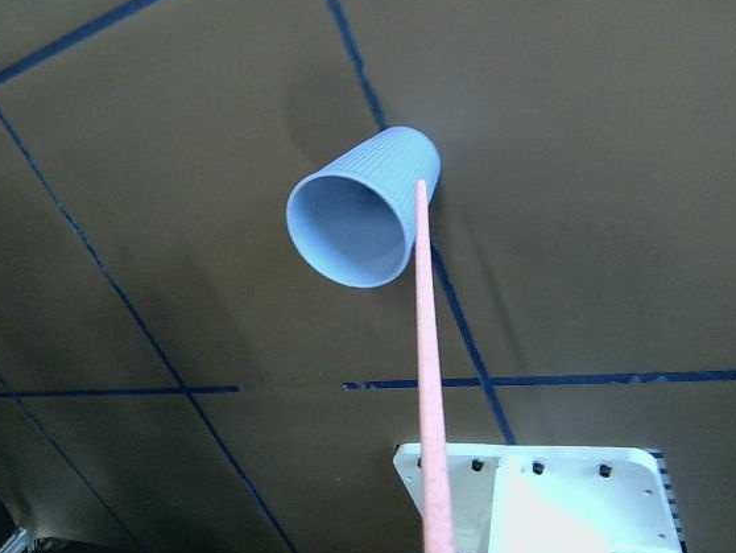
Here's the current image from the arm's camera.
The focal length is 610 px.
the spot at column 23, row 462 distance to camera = 1110 mm.
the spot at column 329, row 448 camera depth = 705 mm.
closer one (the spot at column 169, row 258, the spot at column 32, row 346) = The spot at column 169, row 258.
